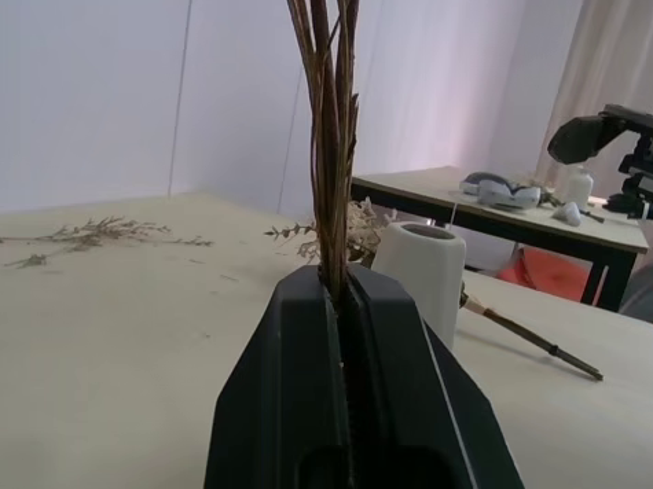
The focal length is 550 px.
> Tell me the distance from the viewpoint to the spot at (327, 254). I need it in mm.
93 millimeters
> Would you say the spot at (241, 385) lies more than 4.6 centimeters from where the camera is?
yes
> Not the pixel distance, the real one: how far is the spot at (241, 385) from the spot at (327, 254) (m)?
0.03 meters
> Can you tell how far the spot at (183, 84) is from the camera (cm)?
88 centimeters
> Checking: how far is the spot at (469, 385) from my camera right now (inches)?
3 inches
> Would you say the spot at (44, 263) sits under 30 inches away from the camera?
yes
